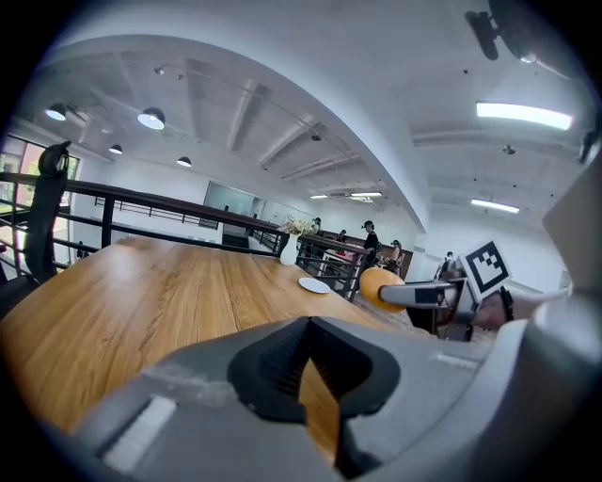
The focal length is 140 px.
From where this photo was taken, how far away is the roll at (378, 286)? (Unit: centimeters)
20 centimetres
between the spot at (382, 153) and the spot at (311, 185) which is further from camera
the spot at (311, 185)
Looking at this photo, what's the depth of the spot at (241, 318)? (Unit: centimeters)
31 centimetres
Taking 800 centimetres as the threshold, is the spot at (341, 227) beyond it from the camera? (Y/N)
N
Does the spot at (326, 111) appear closer to the camera than the spot at (359, 167) in this picture? (Y/N)
Y
Tell me the distance from the viewpoint to the spot at (428, 197). (Unit: centimeters)
322 centimetres
Next, the distance between the spot at (428, 197) and the roll at (378, 286). (Unit: centimeters)
482 centimetres
